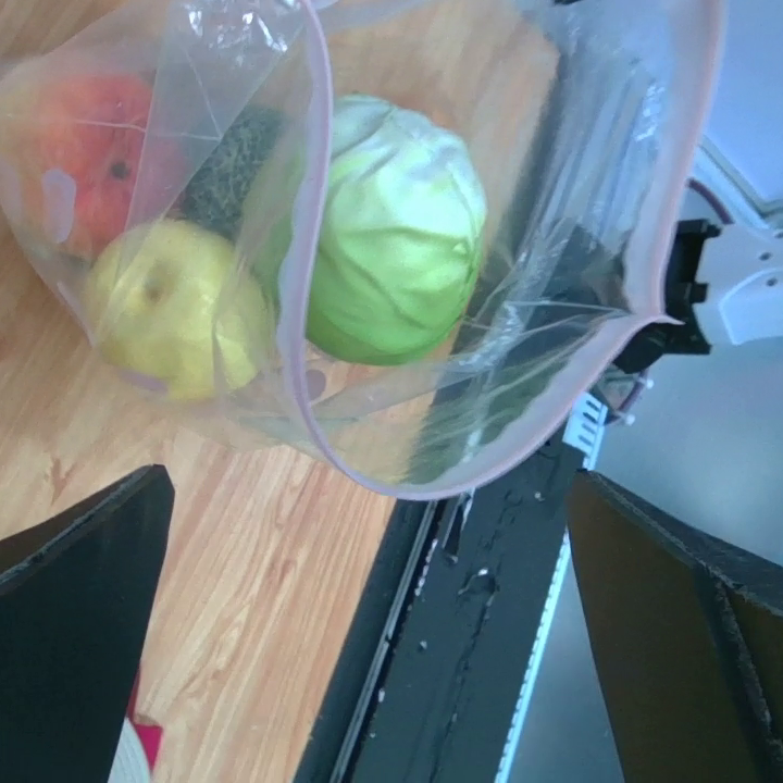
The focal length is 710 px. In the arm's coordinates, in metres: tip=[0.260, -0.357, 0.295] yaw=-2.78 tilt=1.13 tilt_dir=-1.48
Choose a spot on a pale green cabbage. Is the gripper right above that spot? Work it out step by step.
Pale green cabbage: at (395, 230)
Where the gripper would land: (113, 510)
Offset right in the image ≈ 0.037 m
Offset up in the image ≈ 0.087 m
Image right, in the arm's axes = (cos(yaw), sin(yaw)) = (cos(-2.78), sin(-2.78)) = (-0.935, -0.354)
Image up, in the arm's axes = (-sin(yaw), cos(yaw)) = (0.354, -0.935)
Move = offset right × image right + offset up × image up = 0.037 × (-0.935, -0.354) + 0.087 × (0.354, -0.935) = (-0.004, -0.094) m
Target = tip + move = (0.260, -0.357) + (-0.004, -0.094) = (0.256, -0.451) m
Distance to move = √((-0.004)² + (-0.094)²) = 0.094 m
Lined up (within 0.02 m)? 0.094 ≥ 0.02, so no
